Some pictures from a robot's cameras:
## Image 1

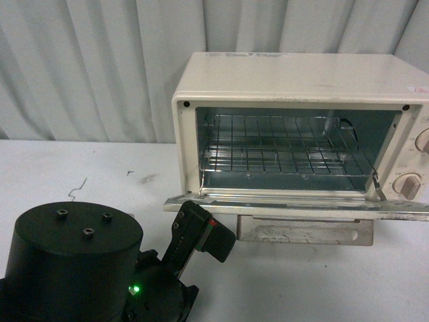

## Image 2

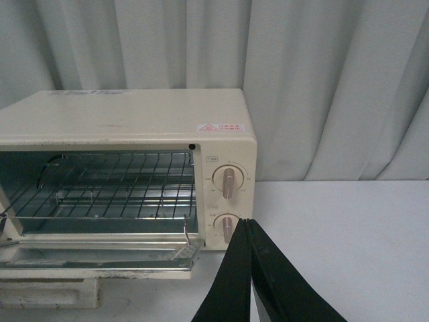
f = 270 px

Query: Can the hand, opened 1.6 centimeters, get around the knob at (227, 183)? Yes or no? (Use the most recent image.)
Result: No.
